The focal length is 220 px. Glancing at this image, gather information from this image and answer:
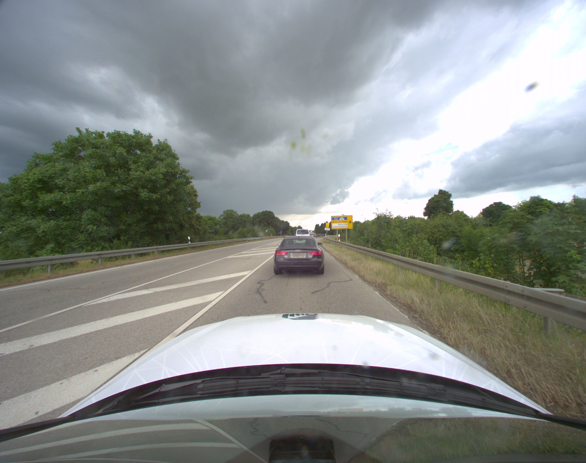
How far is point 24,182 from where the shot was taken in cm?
1322

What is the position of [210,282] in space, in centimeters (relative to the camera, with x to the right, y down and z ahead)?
(-269, 159, 682)

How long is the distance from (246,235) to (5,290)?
36.2m

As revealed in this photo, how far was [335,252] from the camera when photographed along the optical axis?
14274 millimetres

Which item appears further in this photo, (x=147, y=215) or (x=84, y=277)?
(x=147, y=215)

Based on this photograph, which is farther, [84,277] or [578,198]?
[578,198]

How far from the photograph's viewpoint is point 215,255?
15489 millimetres

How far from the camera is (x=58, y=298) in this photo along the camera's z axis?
5302mm

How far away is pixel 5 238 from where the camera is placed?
14.0 meters

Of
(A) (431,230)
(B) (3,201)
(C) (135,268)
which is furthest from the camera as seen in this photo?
(A) (431,230)

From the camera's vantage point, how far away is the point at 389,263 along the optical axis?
7635 millimetres

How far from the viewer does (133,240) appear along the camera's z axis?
1531 centimetres

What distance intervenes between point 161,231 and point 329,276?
18.0 metres

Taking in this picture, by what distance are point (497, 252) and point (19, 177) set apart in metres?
24.5

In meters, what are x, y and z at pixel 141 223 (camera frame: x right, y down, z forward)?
(-12.13, -0.56, 17.13)

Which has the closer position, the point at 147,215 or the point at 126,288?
the point at 126,288

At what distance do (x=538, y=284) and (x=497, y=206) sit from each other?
240ft

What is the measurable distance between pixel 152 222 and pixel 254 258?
11.3 m

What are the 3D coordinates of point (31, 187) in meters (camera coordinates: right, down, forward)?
(-16.11, -2.59, 13.30)

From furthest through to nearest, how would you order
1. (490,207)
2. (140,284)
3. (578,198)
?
(490,207) > (578,198) > (140,284)

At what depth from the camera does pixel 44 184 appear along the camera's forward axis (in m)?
13.7

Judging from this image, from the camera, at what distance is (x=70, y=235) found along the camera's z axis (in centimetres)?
1259

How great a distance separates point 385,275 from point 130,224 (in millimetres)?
17109
